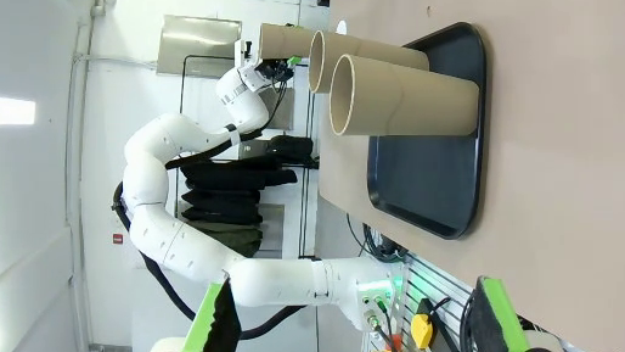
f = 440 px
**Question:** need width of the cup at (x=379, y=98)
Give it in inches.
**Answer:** 3 inches

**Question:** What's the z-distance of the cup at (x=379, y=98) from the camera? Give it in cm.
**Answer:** About 43 centimetres from the camera.

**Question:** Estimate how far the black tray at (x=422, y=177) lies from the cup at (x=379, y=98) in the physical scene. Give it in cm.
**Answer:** My estimate is 22 centimetres.

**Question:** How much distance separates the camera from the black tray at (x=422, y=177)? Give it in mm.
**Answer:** About 616 millimetres from the camera.

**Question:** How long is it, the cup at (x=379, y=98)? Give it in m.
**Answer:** It's about 0.17 metres long.

